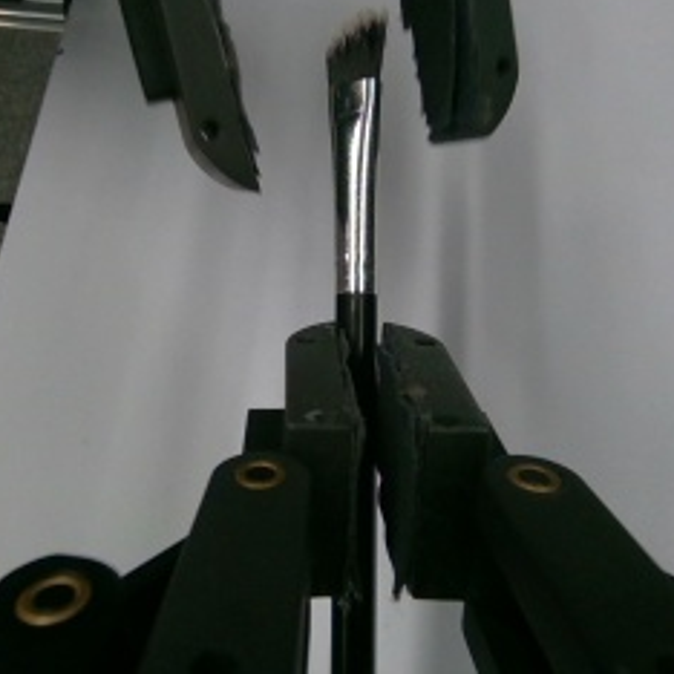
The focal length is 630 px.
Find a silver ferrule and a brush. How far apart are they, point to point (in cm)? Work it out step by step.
Silver ferrule: at (352, 96), depth ~ 9.6 cm
Brush: at (352, 56), depth ~ 9.8 cm
Gap in the image plane ~ 0.7 cm
Depth gap = 9.8 - 9.6 = 0.2 cm
Total distance = sqrt(gap in the image plane**2 + depth gap**2) = sqrt(0.7**2 + 0.2**2) = 0.7 cm
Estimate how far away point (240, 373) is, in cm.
21.5
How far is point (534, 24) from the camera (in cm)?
27.6
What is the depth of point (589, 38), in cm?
27.4
